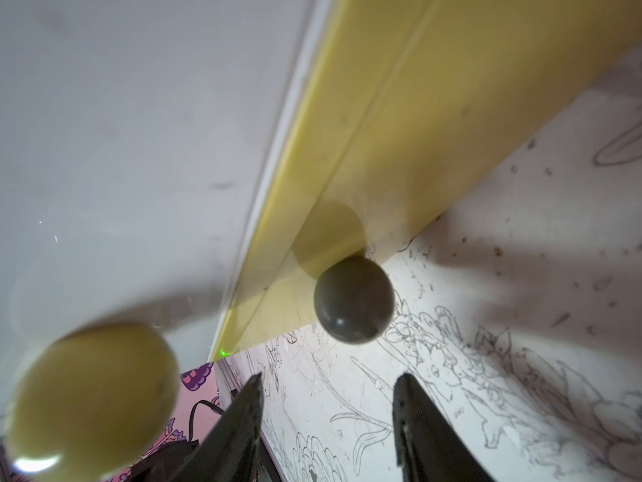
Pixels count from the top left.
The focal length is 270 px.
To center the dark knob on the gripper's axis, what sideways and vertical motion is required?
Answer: right: 0.7 centimetres, up: 3.3 centimetres
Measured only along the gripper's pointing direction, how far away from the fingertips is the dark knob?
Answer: approximately 1.2 centimetres
